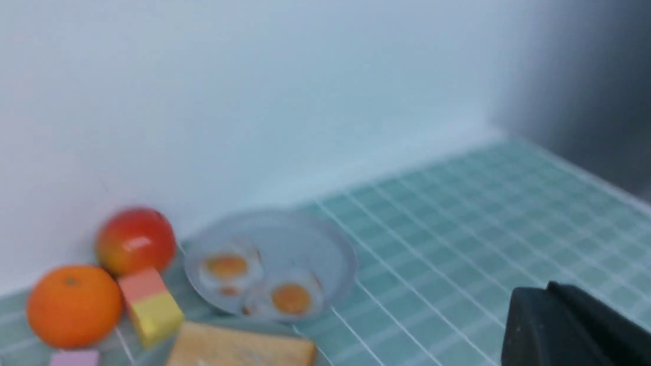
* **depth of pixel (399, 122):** 75 centimetres
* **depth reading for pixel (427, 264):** 62 centimetres
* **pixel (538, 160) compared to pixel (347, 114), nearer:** pixel (347, 114)
